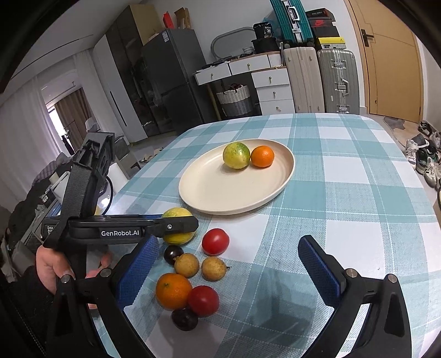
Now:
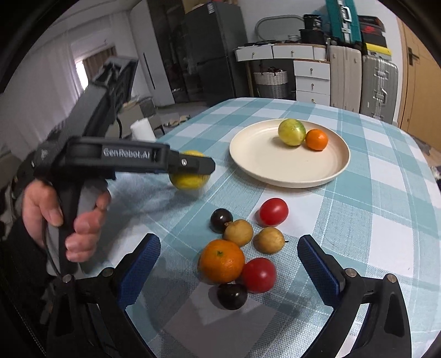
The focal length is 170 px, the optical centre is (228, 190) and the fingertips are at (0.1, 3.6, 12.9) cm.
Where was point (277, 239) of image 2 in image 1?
[215, 267]
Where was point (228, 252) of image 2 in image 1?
[173, 283]
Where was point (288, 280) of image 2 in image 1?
[235, 302]
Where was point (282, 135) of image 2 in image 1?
[227, 161]
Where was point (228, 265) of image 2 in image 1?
[174, 294]
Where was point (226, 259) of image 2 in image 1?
[171, 289]
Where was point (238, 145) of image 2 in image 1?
[186, 181]
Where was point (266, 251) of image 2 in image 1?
[210, 279]
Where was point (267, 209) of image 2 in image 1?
[207, 240]
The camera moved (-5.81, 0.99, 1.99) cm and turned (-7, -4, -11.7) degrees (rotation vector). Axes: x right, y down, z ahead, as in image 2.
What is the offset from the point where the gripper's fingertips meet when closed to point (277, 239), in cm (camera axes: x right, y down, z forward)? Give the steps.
In image 1: (215, 267)
Lens distortion: too large to triangulate
Depth: about 14.3 cm
Right of the camera: about 4.4 cm
Down from the camera: about 4.4 cm
From the fingertips = (right, down, depth) - fingertips = (4.4, 4.4, 14.3) - (0.1, 3.6, 12.9) = (4.3, 0.8, 1.4) cm
Is that point where the fingertips would close? maybe
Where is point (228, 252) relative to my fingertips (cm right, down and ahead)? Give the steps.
In image 1: (173, 283)
Lens distortion: too large to triangulate
Depth: about 13.2 cm
Right of the camera: about 0.0 cm
Down from the camera: about 5.0 cm
From the fingertips = (right, down, depth) - fingertips = (0.0, 5.0, 13.2) - (0.1, 3.6, 12.9) = (-0.1, 1.4, 0.3) cm
Is that point where the fingertips would close? maybe
